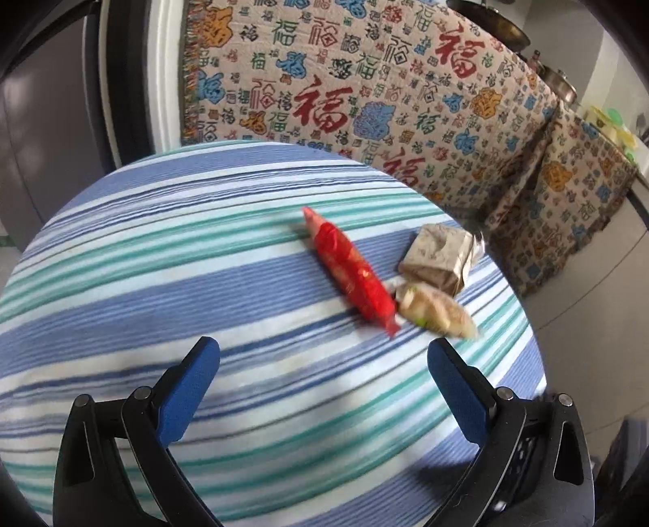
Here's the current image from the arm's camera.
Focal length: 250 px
Query: When you look at this photo, can you tell me which of the two, the striped tablecloth located at [162, 264] or point [465, 377], is positioned farther away from the camera that took it? Format: JSON
Result: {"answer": "striped tablecloth located at [162, 264]"}
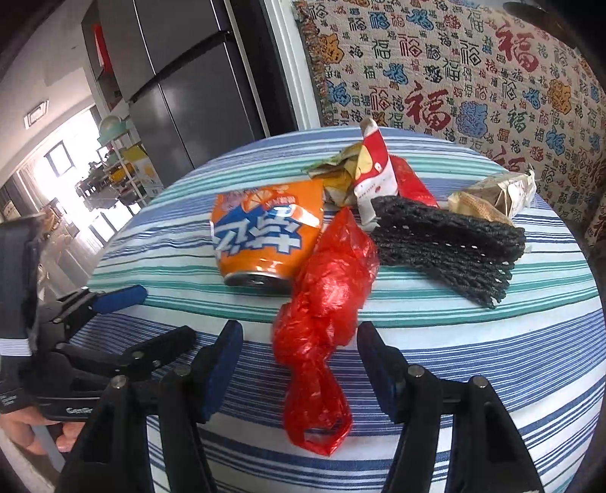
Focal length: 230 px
Query: When you look at this photo, can you tell me which of the two, point [333, 259] or point [266, 152], is positioned farther away from the camera that took it? Format: JSON
Result: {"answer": "point [266, 152]"}
